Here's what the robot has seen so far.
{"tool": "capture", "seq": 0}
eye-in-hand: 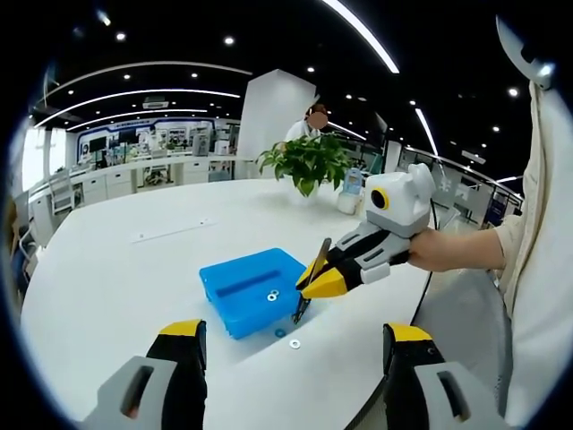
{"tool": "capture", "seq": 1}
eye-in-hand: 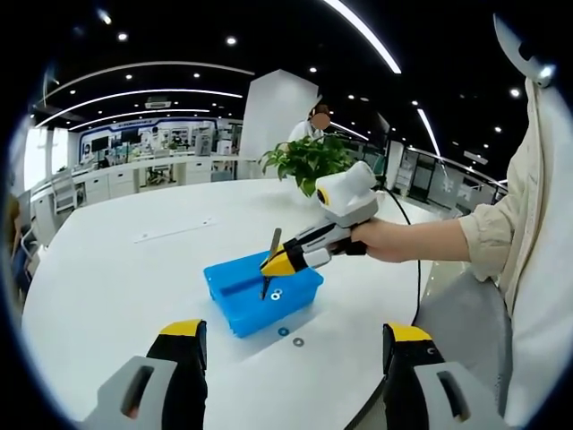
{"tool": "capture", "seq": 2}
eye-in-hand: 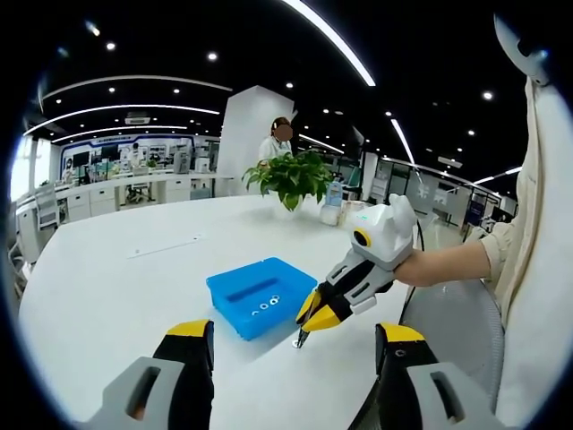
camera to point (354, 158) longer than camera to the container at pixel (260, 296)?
Yes.
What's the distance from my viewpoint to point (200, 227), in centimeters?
63.7
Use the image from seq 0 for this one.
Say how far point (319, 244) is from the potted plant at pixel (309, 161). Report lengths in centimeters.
31.6
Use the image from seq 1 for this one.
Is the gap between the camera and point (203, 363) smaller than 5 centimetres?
No.
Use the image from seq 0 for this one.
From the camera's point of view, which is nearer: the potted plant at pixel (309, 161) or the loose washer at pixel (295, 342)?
loose washer
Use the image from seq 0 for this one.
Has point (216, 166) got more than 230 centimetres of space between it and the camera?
Yes.
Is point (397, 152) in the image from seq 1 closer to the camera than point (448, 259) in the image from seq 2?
No.
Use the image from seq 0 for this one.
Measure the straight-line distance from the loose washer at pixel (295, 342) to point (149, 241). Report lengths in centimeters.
44.1
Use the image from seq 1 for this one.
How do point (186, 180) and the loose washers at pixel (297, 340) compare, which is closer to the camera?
loose washers at pixel (297, 340)
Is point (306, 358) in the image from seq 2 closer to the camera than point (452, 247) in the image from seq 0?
No.
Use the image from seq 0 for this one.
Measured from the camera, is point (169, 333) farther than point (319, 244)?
No.
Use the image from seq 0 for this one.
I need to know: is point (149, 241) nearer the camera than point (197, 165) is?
Yes.
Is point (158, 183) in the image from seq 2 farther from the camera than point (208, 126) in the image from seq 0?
No.
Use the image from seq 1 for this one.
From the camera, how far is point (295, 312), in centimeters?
29.7
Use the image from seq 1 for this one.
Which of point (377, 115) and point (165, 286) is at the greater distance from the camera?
point (377, 115)
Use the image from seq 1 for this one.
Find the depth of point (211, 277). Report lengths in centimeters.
26.3
